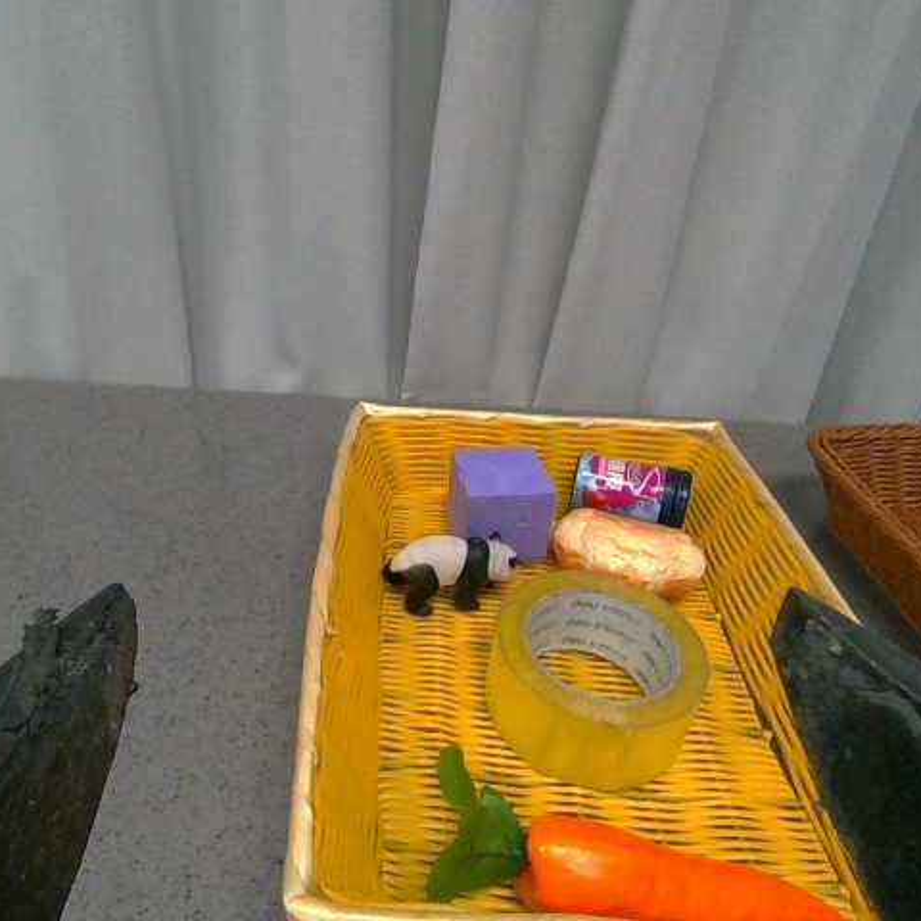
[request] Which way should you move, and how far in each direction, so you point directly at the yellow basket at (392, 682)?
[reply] Move 0.001 meters to the left and 0.256 meters down to align with the yellow basket.
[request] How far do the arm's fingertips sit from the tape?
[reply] Around 0.302 meters, I'd say.
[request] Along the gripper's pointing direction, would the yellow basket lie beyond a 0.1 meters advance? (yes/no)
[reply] Yes
